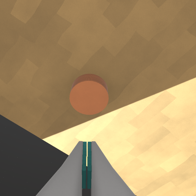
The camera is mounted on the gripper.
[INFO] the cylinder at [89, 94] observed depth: 9.2 inches.
